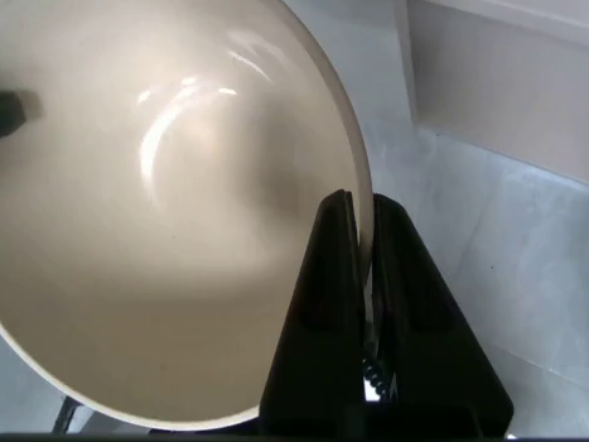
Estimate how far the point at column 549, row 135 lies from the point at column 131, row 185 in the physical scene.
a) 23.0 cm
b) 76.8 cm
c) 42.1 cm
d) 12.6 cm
c
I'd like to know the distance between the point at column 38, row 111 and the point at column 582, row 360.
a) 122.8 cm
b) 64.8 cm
b
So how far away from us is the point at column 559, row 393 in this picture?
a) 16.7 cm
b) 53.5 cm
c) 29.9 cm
b
